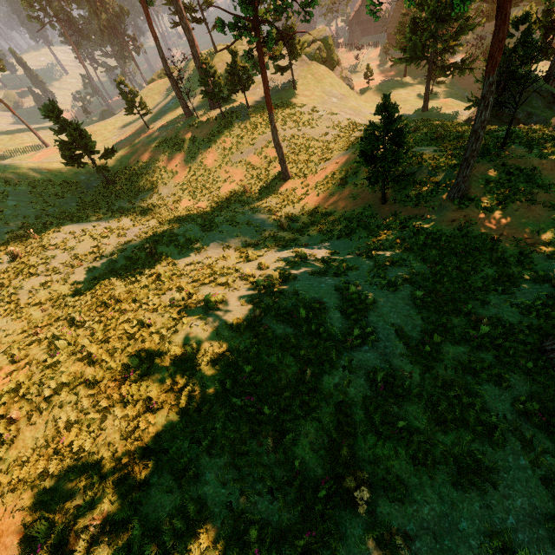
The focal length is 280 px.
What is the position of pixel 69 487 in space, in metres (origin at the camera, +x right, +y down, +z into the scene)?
(-3.97, 4.02, 5.31)

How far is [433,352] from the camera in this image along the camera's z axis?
797 centimetres

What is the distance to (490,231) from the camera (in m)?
13.5

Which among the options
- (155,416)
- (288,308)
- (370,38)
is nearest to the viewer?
(155,416)

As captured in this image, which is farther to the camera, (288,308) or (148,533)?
(288,308)

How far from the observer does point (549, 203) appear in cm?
1368

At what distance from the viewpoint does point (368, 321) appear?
8602 millimetres

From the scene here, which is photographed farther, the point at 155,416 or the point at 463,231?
the point at 463,231

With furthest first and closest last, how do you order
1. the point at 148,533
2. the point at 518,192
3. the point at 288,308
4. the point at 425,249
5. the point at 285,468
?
1. the point at 518,192
2. the point at 425,249
3. the point at 288,308
4. the point at 285,468
5. the point at 148,533

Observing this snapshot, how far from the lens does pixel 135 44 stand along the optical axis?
224ft

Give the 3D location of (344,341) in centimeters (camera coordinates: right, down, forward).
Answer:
(184, 175, 761)

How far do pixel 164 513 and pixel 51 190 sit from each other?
3510 centimetres

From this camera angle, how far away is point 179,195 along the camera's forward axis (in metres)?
28.4

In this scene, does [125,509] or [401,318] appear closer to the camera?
[125,509]

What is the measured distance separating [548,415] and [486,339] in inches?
85.3

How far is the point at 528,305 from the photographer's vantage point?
9.58m

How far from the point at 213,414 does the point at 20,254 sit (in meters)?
19.1

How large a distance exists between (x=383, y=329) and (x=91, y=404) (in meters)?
8.01

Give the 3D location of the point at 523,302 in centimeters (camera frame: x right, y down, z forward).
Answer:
(867, 87, 978)

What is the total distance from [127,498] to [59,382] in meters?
3.80

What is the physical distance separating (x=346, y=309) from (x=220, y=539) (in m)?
6.16

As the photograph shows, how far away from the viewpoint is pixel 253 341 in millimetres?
7359

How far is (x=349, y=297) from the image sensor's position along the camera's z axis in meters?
9.06
